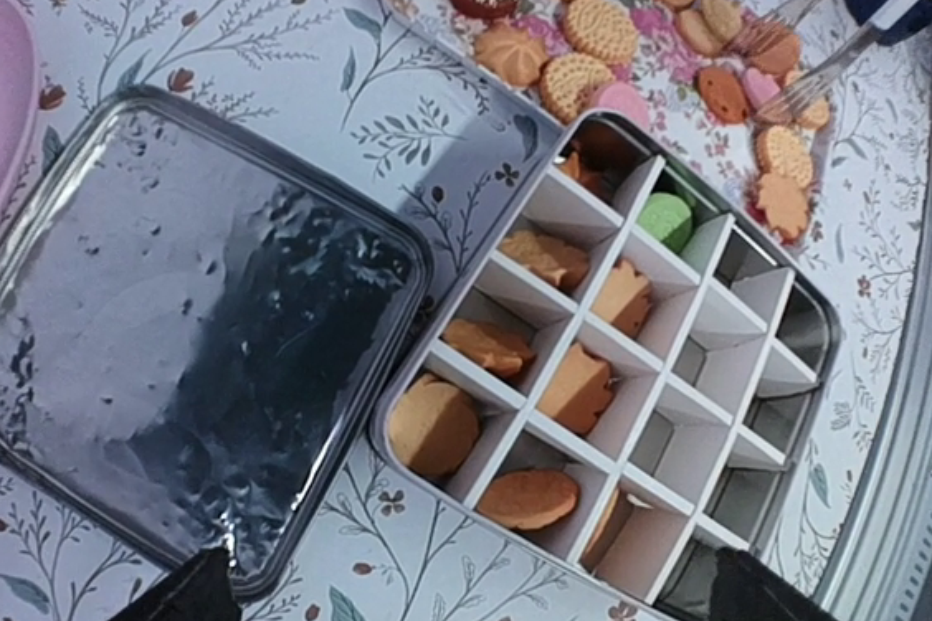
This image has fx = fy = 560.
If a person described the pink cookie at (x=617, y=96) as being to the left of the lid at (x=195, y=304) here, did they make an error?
yes
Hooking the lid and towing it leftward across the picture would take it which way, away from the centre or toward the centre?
away from the centre
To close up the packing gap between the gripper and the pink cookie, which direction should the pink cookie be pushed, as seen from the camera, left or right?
left
